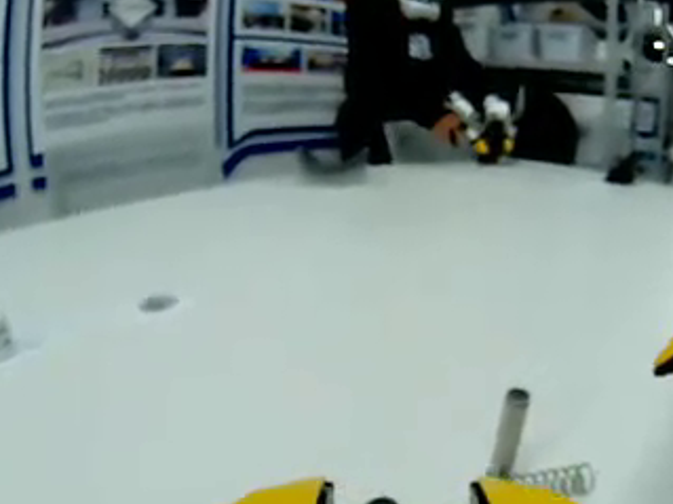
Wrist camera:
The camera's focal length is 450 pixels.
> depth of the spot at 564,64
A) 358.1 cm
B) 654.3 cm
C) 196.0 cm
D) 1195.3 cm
C
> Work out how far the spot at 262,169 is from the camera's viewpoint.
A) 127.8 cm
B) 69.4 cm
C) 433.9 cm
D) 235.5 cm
D
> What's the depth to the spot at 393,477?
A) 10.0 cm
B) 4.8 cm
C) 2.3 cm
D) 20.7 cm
D
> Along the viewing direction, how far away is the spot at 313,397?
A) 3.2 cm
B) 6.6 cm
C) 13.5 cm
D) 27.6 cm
D
